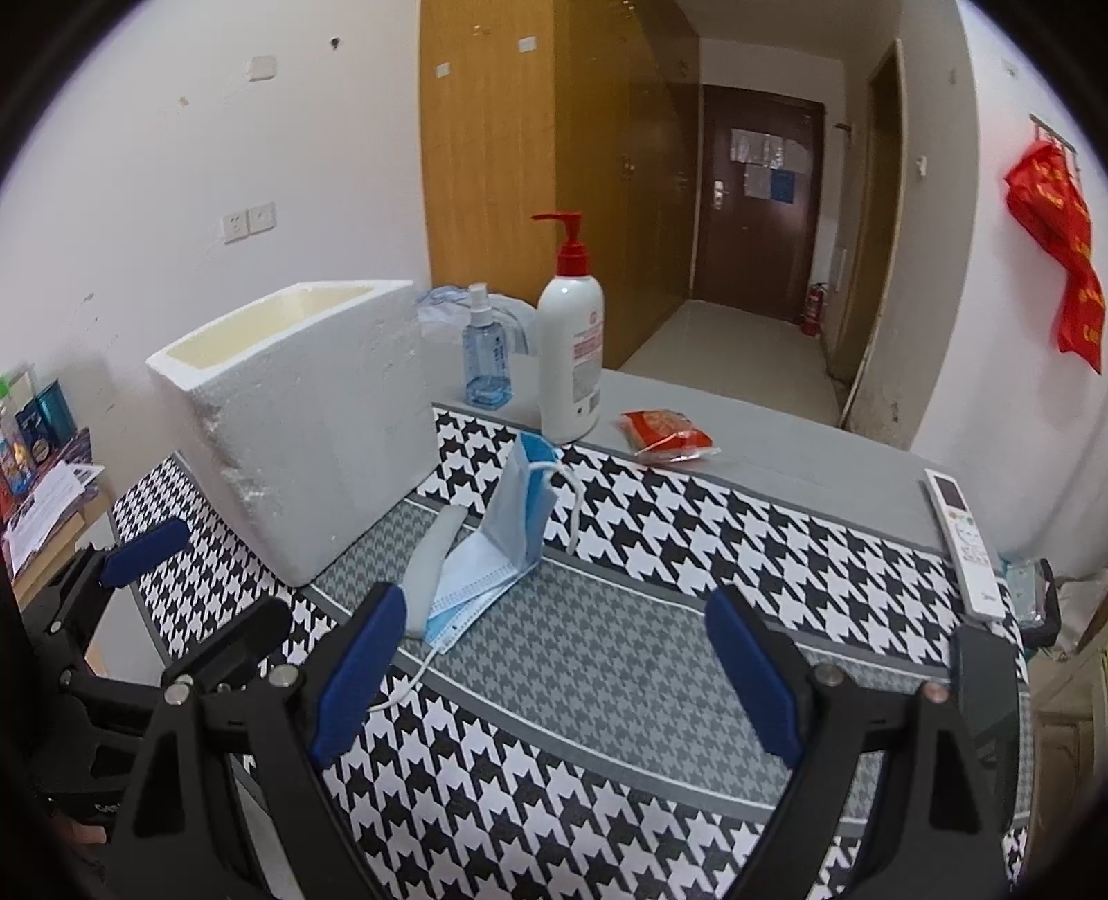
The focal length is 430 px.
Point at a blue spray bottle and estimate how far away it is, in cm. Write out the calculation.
Location: (489, 361)
Edges: (463, 348), (509, 346)
Size in pixels = √((509 − 463)² + (348 − 346)²) = 46 px
Actual size ≈ 4.6 cm
Depth = focal length × actual size / size in pixels = 430 × 4.6 / 46 = 43.0 cm
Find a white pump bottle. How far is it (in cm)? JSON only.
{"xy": [570, 354], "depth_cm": 32.9}
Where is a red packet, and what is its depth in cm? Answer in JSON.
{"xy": [669, 433], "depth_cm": 34.9}
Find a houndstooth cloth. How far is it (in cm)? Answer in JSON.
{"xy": [624, 727], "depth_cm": 18.7}
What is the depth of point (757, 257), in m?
2.985
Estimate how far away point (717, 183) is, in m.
2.755
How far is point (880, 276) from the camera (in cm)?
172.8
